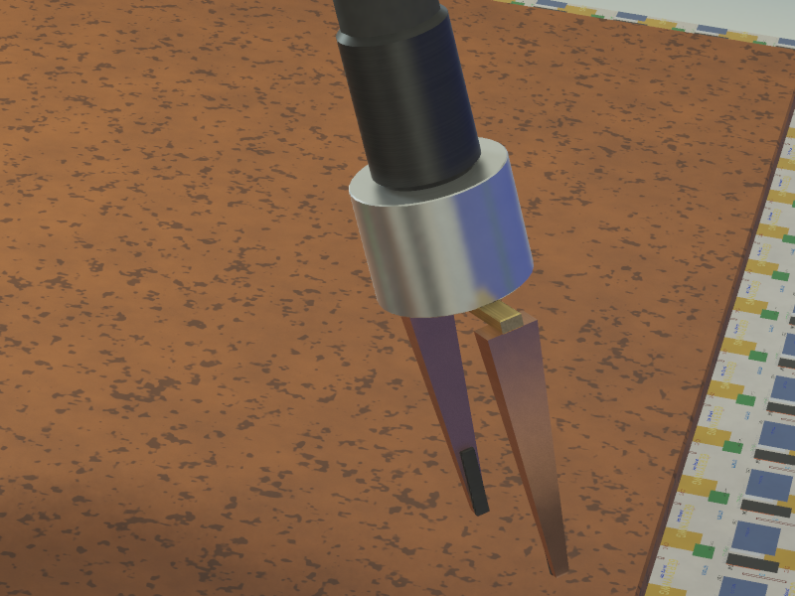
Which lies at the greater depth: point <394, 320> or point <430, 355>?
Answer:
Point <394, 320>.
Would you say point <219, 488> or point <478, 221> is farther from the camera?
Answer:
Point <219, 488>.
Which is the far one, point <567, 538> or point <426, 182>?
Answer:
Point <567, 538>.
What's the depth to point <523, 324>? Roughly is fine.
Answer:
1.2 m.
